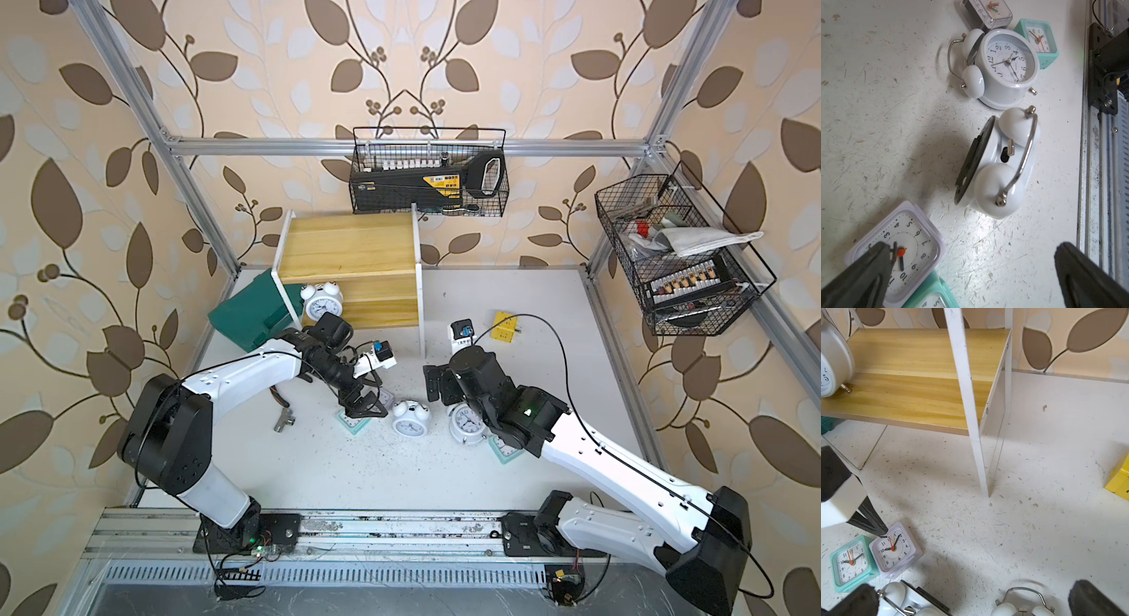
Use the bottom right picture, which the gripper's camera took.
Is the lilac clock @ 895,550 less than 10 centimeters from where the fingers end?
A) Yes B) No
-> B
